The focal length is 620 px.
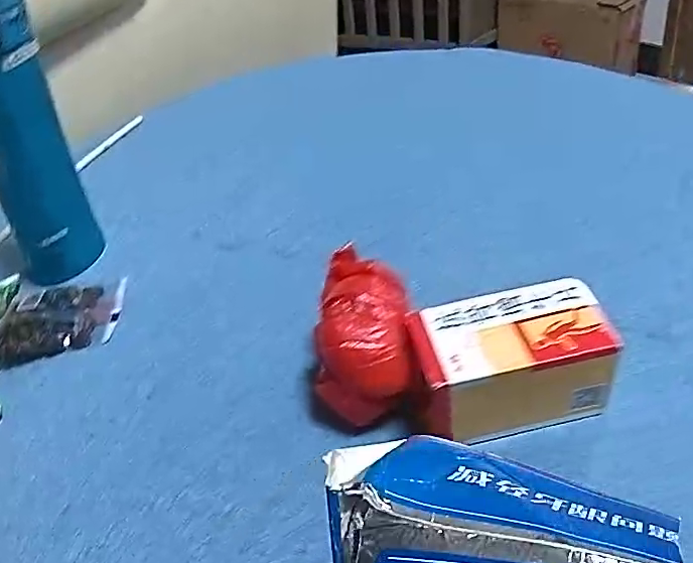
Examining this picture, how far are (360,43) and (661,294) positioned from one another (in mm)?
2157

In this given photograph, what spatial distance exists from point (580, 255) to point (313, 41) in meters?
0.757

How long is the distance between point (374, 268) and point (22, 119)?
0.277 m

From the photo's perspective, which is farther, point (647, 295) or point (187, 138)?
point (187, 138)

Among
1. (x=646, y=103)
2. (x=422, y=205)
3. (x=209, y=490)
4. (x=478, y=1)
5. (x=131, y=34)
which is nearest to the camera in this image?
(x=209, y=490)

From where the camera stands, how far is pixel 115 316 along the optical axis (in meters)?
0.389

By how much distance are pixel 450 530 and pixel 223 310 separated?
0.917ft

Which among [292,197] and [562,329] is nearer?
[562,329]

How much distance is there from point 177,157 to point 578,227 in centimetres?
37.5

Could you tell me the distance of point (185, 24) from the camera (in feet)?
2.508

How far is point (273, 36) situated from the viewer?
0.898m

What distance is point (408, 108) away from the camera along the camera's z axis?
22.63 inches

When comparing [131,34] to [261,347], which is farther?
[131,34]

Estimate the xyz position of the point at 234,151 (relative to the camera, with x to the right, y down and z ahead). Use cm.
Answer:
(-10.5, -12.1, 55.5)

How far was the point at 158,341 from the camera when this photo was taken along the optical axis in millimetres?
359

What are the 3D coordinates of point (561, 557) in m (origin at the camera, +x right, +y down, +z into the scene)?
(0.038, 0.050, 0.099)

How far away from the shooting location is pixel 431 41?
2.106 metres

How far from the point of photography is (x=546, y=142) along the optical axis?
487mm

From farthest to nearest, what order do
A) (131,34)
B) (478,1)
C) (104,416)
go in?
(478,1), (131,34), (104,416)

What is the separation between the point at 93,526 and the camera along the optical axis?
264 mm

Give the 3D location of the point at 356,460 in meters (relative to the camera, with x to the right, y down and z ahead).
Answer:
(0.002, 0.038, 0.127)

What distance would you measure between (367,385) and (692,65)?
2558 millimetres

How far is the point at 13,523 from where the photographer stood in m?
0.275
